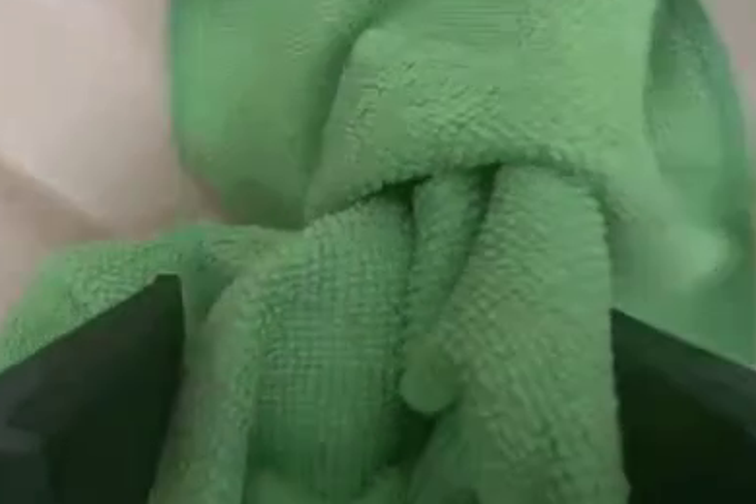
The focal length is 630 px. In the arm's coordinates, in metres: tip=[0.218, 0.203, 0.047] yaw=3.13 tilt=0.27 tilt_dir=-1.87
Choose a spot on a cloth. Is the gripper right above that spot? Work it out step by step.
Cloth: at (462, 140)
Spot straight below the gripper: (346, 296)
Offset right in the image ≈ 0.013 m
Offset up in the image ≈ 0.028 m
Image right, in the arm's axes = (cos(yaw), sin(yaw)) = (cos(3.13), sin(3.13)) = (-1.000, 0.012)
Image up, in the arm's axes = (-sin(yaw), cos(yaw)) = (-0.012, -1.000)
Move = offset right * image right + offset up * image up = 0.013 * (-1.000, 0.012) + 0.028 * (-0.012, -1.000) = (-0.013, -0.028) m
Goal = tip + move = (0.218, 0.203) + (-0.013, -0.028) = (0.205, 0.175) m
Length of the move = sqrt((-0.013)^2 + (-0.028)^2) = 0.031 m
Lined up (within 0.02 m)? 0.031 >= 0.02, so no
